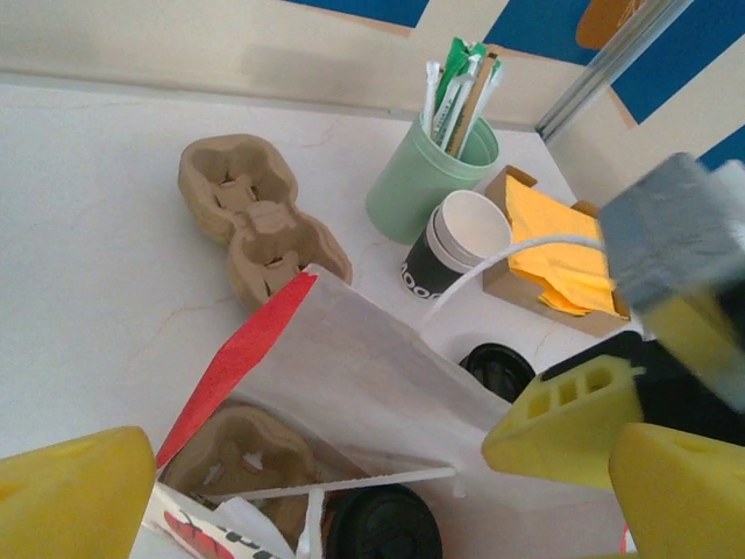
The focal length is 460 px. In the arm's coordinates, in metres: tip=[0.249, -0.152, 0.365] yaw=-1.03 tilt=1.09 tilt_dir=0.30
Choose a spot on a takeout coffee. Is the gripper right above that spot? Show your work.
Takeout coffee: at (447, 252)
Spot straight below the gripper: (203, 546)
Error right in the image ~ 0.182 m
Error up in the image ~ 0.265 m
Image right, in the arm's axes = (cos(yaw), sin(yaw)) = (cos(-1.03), sin(-1.03)) = (0.515, -0.857)
Image up, in the arm's axes = (-sin(yaw), cos(yaw)) = (0.857, 0.515)
Move = error right * image right + error up * image up = 0.182 * (0.515, -0.857) + 0.265 * (0.857, 0.515) = (0.321, -0.019) m
New position = tip + move = (0.249, -0.152) + (0.321, -0.019) = (0.570, -0.171) m
Distance to move = sqrt(0.321**2 + (-0.019)**2) = 0.322 m
Lined up (within 0.02 m)? 0.322 >= 0.02, so no
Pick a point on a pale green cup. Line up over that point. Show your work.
Pale green cup: at (428, 174)
Spot straight below the gripper: (203, 546)
Error right in the image ~ 0.158 m
Error up in the image ~ 0.354 m
Image right, in the arm's axes = (cos(yaw), sin(yaw)) = (cos(-1.03), sin(-1.03)) = (0.515, -0.857)
Image up, in the arm's axes = (-sin(yaw), cos(yaw)) = (0.857, 0.515)
Move = error right * image right + error up * image up = 0.158 * (0.515, -0.857) + 0.354 * (0.857, 0.515) = (0.385, 0.047) m
New position = tip + move = (0.249, -0.152) + (0.385, 0.047) = (0.634, -0.105) m
Distance to move = sqrt(0.385**2 + 0.047**2) = 0.388 m
Lined up before the move (within 0.02 m)? 0.388 >= 0.02, so no
